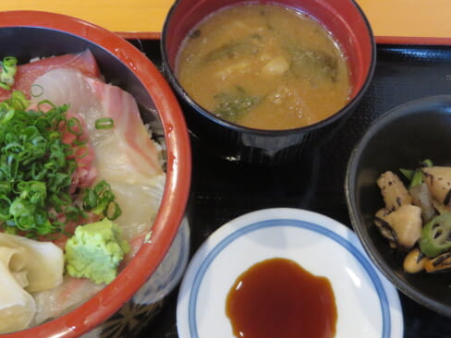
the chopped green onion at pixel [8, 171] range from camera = 27 cm
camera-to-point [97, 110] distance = 30 cm
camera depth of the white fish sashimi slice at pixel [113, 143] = 30 cm
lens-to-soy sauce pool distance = 31 cm
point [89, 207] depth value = 28 cm
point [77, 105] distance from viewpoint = 30 cm
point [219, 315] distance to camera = 30 cm
